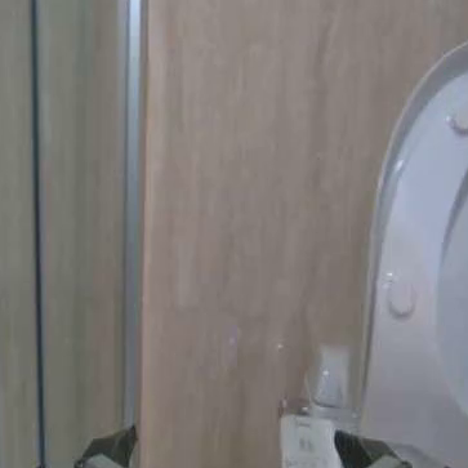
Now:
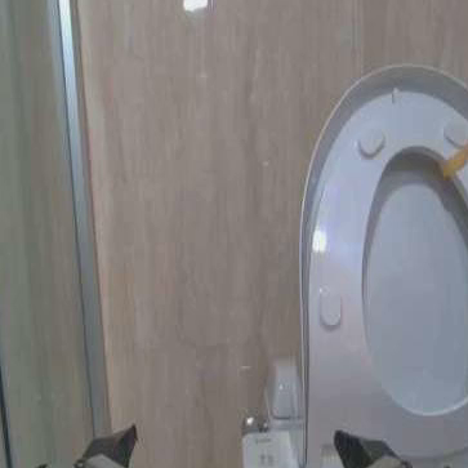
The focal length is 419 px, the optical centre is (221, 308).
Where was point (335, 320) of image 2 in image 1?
[406, 309]
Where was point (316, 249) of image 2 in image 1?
[389, 229]
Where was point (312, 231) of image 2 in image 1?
[389, 207]
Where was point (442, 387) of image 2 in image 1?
out of view
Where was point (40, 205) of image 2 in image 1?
[93, 135]
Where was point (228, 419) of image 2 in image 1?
[265, 397]
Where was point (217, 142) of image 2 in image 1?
[282, 100]
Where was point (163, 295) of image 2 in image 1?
[208, 255]
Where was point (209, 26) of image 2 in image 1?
out of view
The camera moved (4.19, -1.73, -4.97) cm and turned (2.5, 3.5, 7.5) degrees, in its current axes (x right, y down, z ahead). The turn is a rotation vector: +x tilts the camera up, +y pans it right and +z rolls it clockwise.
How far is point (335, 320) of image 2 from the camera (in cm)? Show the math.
In image 1: (406, 309)
Lens distortion: small
With the camera's turn undone = (406, 309) rotated by (-2.5, -3.5, -7.5) degrees = (376, 305)
Disparity in x = 376 - 335 = 41 px
Pixels from centre = 376 - 221 = 155 px
Depth = (focal length * move right - pixels from centre * move ahead) / disparity = (419 * 4.19 - 155 * (-4.97)) / 41 = (1755.61 - (-770.35)) / 41 = 2525.96 / 41 = 61.6 cm
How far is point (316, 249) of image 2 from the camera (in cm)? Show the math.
In image 1: (389, 229)
Lens distortion: small, but non-square pixels can throw off triangulation
Depth by eye ≈ 63.1 cm
